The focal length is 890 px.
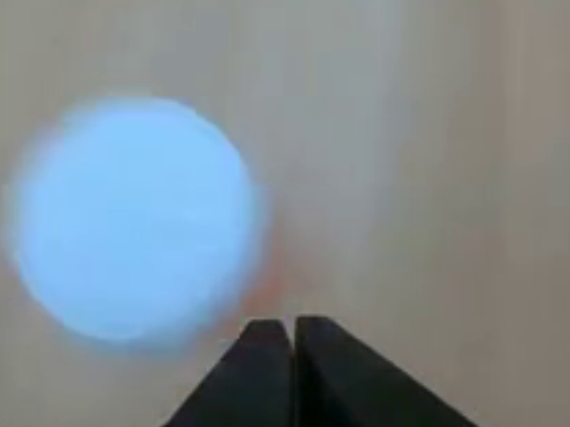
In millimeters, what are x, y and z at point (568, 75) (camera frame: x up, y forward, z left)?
(23, 153, -47)

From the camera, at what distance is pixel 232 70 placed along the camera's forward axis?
0.509 ft

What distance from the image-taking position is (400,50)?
0.507ft

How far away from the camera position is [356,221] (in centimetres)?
15.1

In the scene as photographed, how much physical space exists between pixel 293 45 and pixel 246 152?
21 millimetres

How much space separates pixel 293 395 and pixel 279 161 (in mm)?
72

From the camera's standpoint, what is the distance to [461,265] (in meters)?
0.15

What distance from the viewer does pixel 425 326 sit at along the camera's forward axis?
0.15 metres

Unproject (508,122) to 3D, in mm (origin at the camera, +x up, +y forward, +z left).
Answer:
(15, 152, -37)

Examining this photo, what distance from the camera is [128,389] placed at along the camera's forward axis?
148 millimetres

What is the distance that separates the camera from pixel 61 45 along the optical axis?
157mm

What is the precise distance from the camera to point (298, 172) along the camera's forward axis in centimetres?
15.2

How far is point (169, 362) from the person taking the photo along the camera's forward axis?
0.15 meters

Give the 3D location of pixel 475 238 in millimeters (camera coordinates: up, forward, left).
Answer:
(-4, 150, -31)
